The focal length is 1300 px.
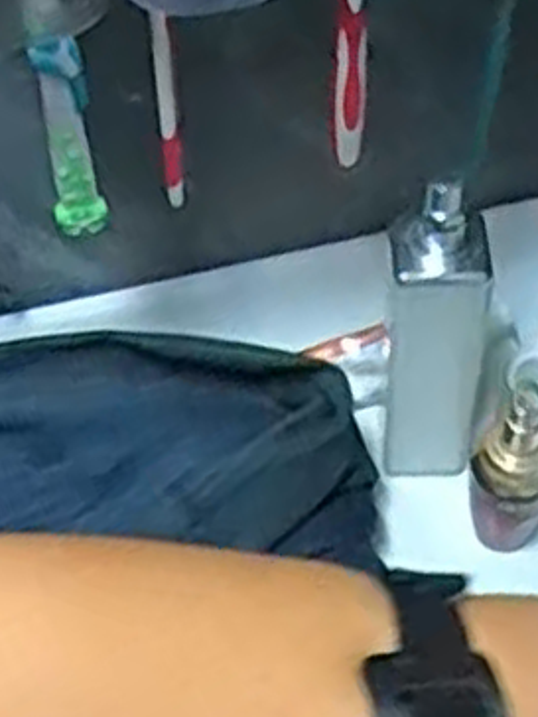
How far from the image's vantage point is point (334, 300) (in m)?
0.707

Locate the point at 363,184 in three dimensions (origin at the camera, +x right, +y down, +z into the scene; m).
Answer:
(0.051, -0.093, 0.692)

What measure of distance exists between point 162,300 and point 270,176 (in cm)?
9.0

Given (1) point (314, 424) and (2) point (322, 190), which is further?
(2) point (322, 190)

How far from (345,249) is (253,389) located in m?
0.118

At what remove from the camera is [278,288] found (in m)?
0.706

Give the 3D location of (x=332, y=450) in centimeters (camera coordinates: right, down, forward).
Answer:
(2.8, 4.0, 58.1)

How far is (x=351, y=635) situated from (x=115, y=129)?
360 mm

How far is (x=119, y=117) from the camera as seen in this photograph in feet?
2.012

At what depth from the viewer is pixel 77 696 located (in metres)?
0.281

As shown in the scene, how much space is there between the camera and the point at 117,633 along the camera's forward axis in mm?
290

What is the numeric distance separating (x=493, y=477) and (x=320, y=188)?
18.8cm

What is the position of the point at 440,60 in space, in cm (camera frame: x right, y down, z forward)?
(8.7, -15.1, 64.5)

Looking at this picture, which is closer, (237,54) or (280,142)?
(237,54)

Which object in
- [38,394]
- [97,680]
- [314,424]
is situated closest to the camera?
[97,680]

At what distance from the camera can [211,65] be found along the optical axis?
1.959ft

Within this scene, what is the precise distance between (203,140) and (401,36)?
11.0 centimetres

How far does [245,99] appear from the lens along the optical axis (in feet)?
2.047

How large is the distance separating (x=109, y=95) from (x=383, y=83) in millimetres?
142

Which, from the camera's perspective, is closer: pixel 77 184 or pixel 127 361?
pixel 77 184

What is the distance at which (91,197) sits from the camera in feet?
1.744

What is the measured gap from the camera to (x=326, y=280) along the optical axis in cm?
70.6

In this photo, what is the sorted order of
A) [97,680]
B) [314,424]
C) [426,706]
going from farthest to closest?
[314,424], [426,706], [97,680]
